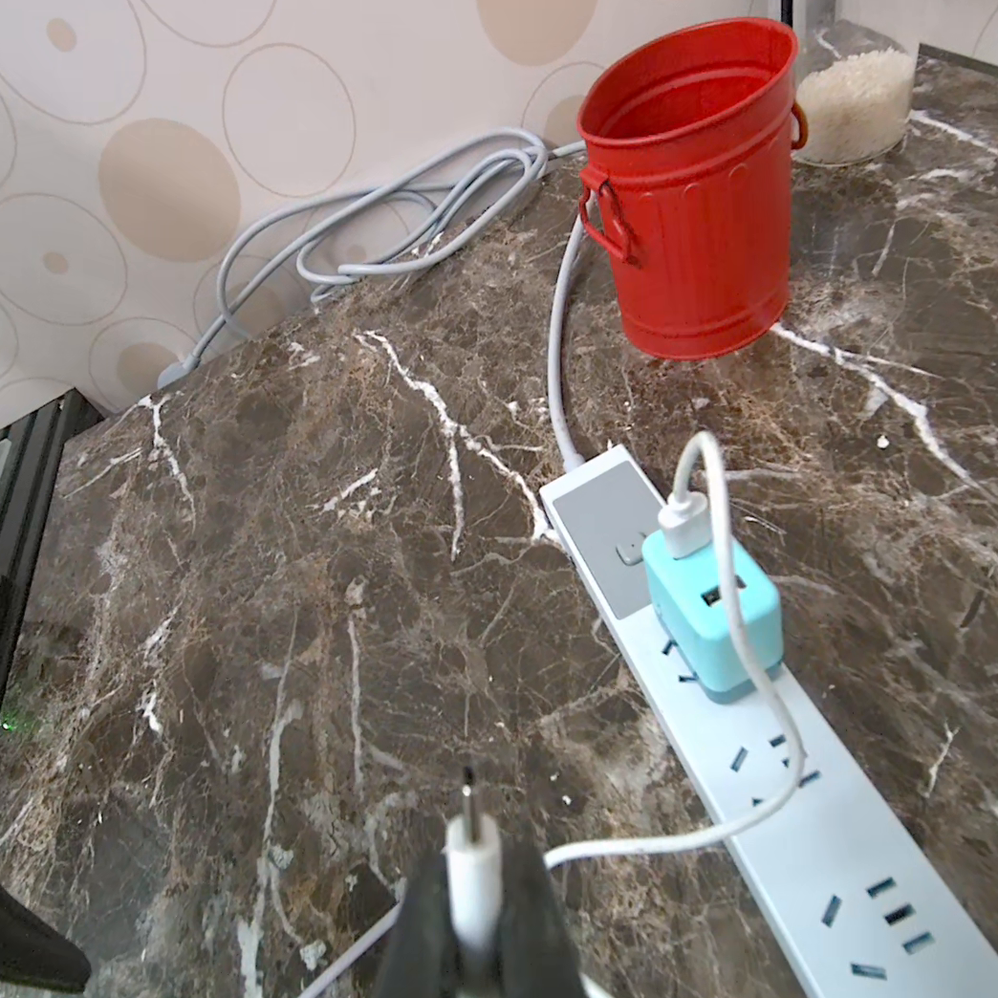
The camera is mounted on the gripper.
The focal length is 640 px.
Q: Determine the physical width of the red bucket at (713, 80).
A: 9.4 cm
